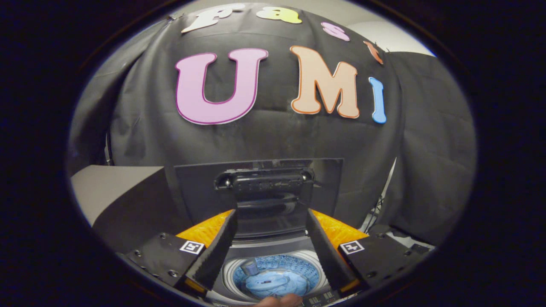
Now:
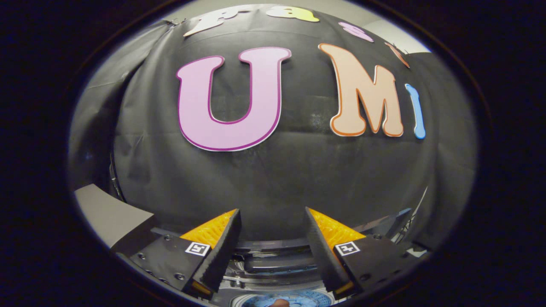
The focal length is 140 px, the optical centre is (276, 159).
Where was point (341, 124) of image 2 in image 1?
[300, 105]
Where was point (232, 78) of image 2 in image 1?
[222, 71]
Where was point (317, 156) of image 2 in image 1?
[279, 127]
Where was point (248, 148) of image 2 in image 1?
[231, 121]
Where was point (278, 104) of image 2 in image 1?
[254, 92]
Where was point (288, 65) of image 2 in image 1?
[265, 63]
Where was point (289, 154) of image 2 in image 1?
[260, 125]
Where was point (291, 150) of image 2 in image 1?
[261, 123]
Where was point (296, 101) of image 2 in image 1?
[266, 91]
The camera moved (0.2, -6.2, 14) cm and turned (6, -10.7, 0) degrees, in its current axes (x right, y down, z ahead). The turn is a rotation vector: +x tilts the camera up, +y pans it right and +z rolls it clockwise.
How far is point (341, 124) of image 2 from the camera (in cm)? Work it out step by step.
Same point in image 1: (300, 105)
Lens distortion: too large to triangulate
Depth ≈ 27.1 cm
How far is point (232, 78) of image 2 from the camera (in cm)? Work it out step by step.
Same point in image 1: (222, 71)
Lens distortion: too large to triangulate
Depth ≈ 24.8 cm
